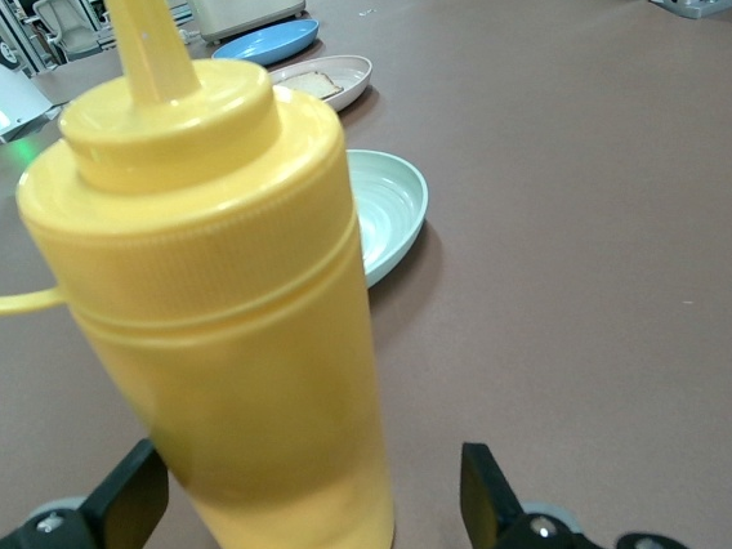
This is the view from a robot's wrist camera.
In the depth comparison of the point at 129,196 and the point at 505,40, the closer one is the point at 129,196.
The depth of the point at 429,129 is 47.3 centimeters.
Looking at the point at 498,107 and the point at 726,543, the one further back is the point at 498,107.
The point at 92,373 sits 31.0 centimeters from the camera.
